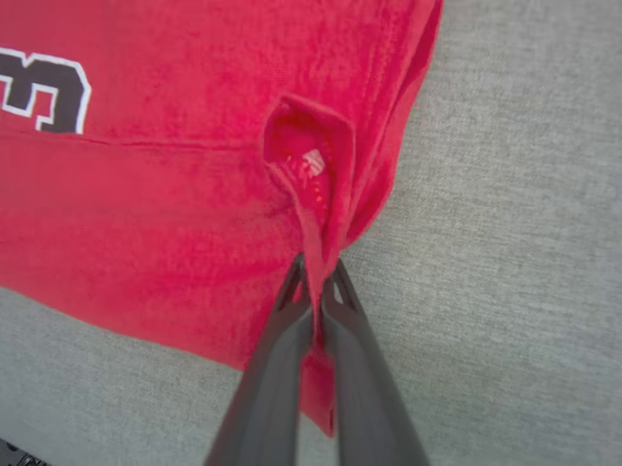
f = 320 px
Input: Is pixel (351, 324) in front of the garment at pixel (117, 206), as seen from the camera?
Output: Yes
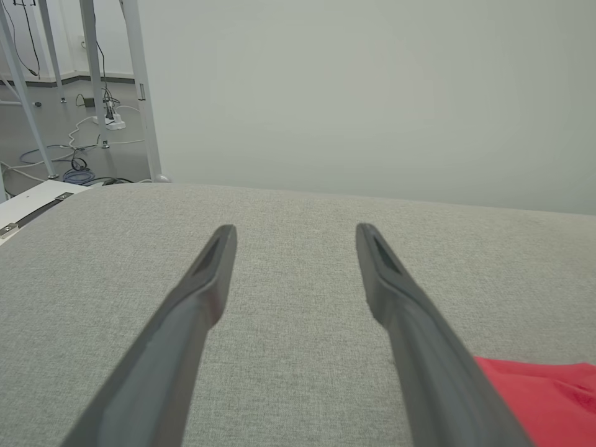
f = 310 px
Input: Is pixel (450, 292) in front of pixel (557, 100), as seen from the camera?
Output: Yes
